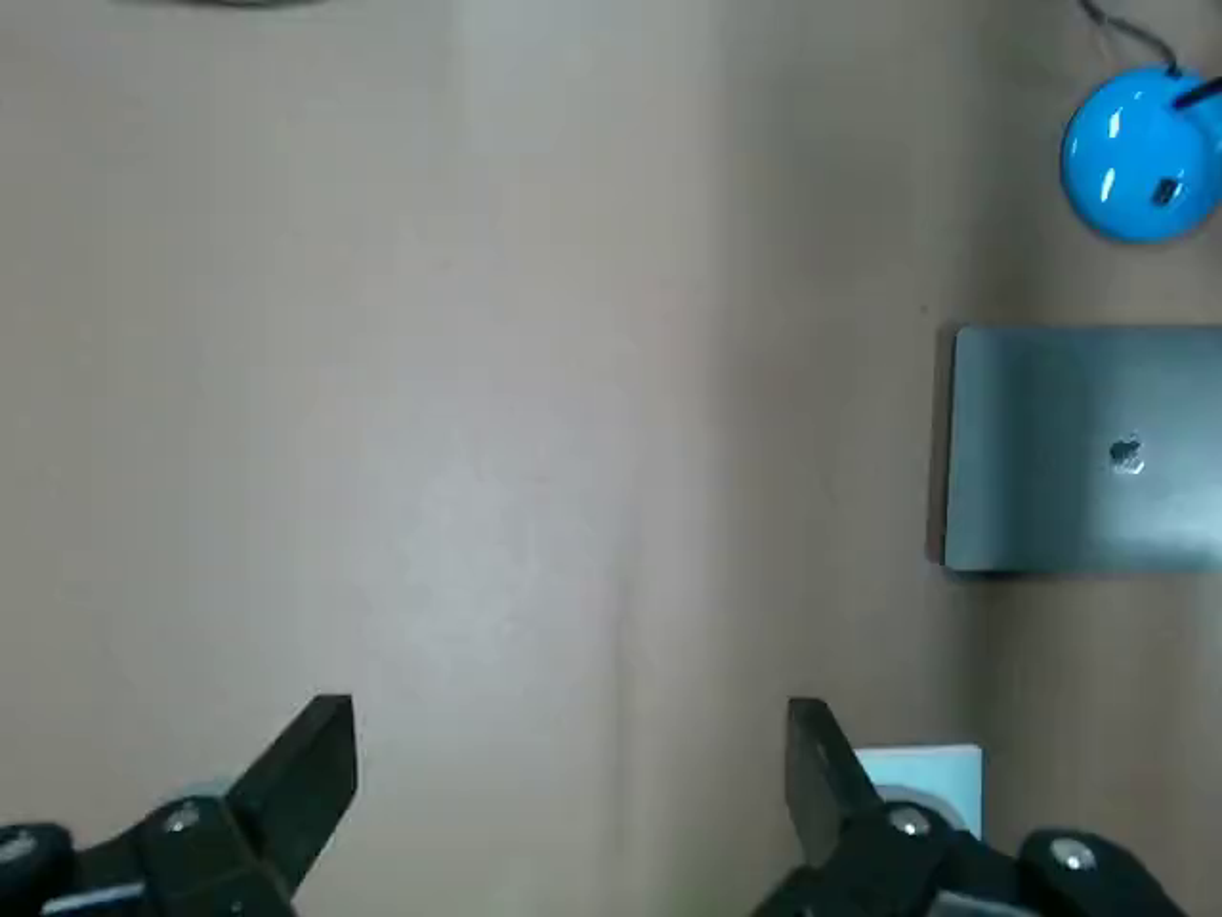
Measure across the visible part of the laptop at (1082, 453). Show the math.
Real size ≈ 21.1 cm
Endpoints: (1082, 329), (1082, 572)
Size in the image = 572 − 329 = 243 px
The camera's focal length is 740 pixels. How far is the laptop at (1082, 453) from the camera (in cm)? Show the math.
Depth = focal length × real size / size in the image = 740 × 21.1 / 243 = 64.3 cm
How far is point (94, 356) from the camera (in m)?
0.632
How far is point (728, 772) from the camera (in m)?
0.674
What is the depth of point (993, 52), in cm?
61.1
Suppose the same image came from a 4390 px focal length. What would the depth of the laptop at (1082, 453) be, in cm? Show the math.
Depth = focal length × real size / size in the image = 4390 × 21.1 / 243 = 381.2 cm
